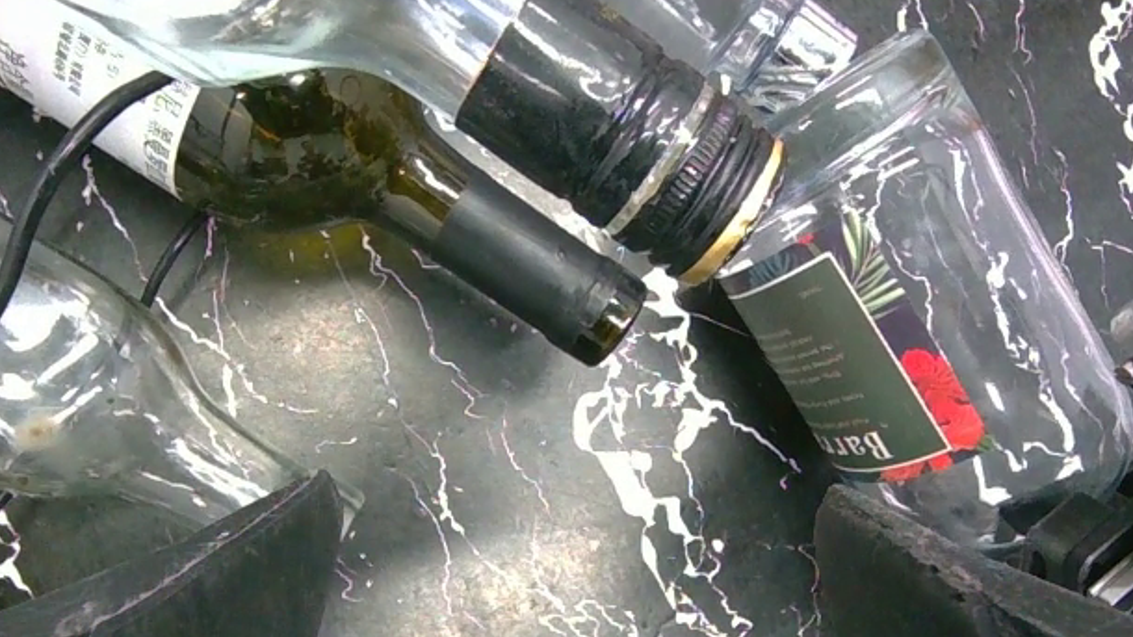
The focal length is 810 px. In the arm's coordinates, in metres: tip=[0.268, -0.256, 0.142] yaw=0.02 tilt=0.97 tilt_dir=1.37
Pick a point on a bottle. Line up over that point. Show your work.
Bottle: pixel (896, 285)
Going straight down, the gripper lands at: (462, 473)
Offset right in the image: about 0.105 m
Offset up in the image: about 0.053 m
Image right, in the arm's axes = (cos(yaw), sin(yaw)) = (cos(0.02), sin(0.02)) = (1.000, 0.020)
Image up, in the arm's axes = (-sin(yaw), cos(yaw)) = (-0.020, 1.000)
Move = offset right * image right + offset up * image up = 0.105 * (1.000, 0.020) + 0.053 * (-0.020, 1.000) = (0.104, 0.055) m
Goal = tip + move = (0.268, -0.256) + (0.104, 0.055) = (0.372, -0.201) m
Length of the move = sqrt(0.104^2 + 0.055^2) = 0.118 m
Lined up before moving (within 0.02 m)? 0.118 >= 0.02, so no
